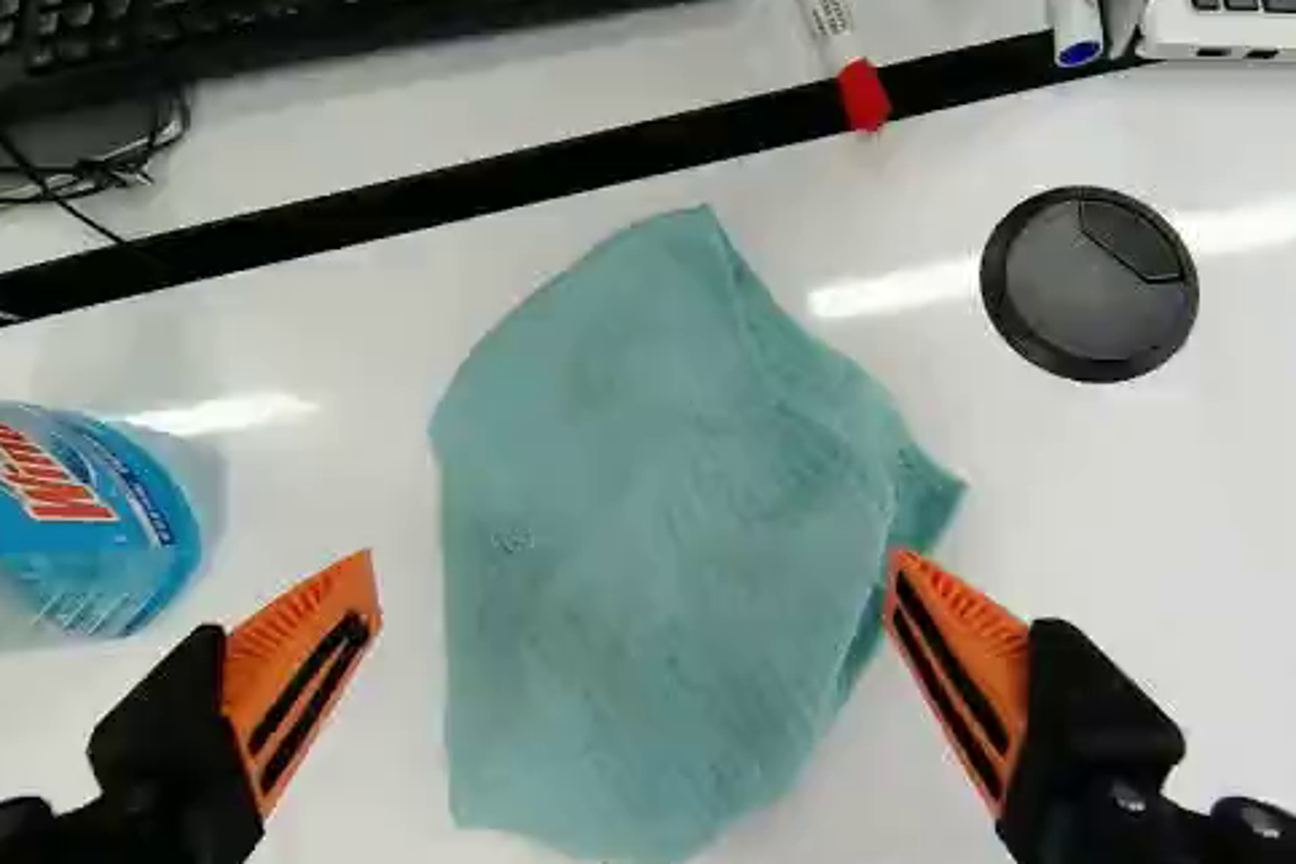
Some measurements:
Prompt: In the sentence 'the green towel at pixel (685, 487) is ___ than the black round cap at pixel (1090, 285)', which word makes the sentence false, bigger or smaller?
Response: smaller

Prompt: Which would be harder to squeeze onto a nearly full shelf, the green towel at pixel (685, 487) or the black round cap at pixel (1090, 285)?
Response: the green towel

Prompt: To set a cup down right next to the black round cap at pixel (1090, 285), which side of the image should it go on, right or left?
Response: right

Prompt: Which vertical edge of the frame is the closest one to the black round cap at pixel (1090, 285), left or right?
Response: right

